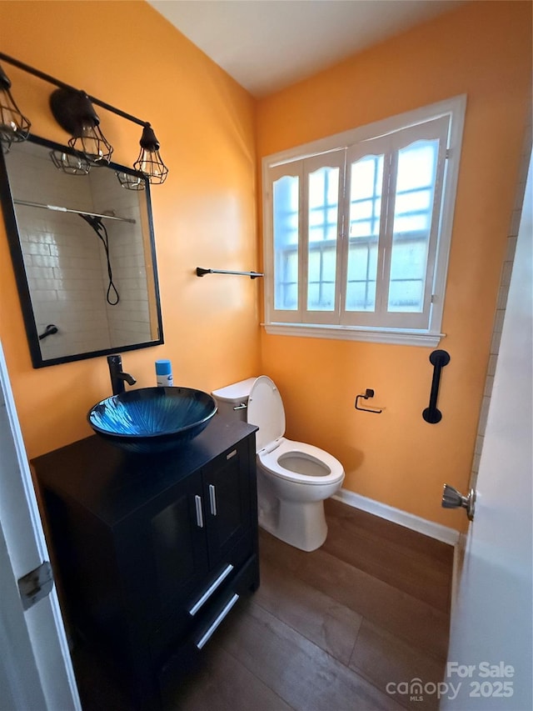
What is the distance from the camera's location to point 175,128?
1369 millimetres

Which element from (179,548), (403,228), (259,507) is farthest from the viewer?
(259,507)

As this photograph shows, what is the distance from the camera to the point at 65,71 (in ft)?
3.27

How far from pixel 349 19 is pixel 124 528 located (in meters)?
2.19

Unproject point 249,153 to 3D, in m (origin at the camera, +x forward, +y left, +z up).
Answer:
(1.82, 0.11, 1.29)

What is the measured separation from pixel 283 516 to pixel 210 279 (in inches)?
55.5

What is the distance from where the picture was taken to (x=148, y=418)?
119 centimetres

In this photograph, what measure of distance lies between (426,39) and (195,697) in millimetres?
2852

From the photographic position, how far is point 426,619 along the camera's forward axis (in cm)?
125

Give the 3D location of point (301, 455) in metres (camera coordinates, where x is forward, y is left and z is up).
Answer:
(1.74, -0.22, -0.61)

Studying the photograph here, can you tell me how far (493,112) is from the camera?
4.04ft

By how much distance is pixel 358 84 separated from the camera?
1.49 meters

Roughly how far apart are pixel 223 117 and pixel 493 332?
1.82m

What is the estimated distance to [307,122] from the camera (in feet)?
5.47

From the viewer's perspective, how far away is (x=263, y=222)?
6.30ft

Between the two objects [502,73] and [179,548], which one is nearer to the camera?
[179,548]

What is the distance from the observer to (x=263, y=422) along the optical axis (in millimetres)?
1755

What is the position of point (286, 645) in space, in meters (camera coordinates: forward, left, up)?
(1.15, -0.08, -1.17)

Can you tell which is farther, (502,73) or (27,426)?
(502,73)

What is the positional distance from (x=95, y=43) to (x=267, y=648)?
2421 millimetres

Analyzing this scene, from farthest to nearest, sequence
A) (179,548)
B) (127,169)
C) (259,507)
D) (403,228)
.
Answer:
1. (259,507)
2. (403,228)
3. (127,169)
4. (179,548)

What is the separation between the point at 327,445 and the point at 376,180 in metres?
1.62
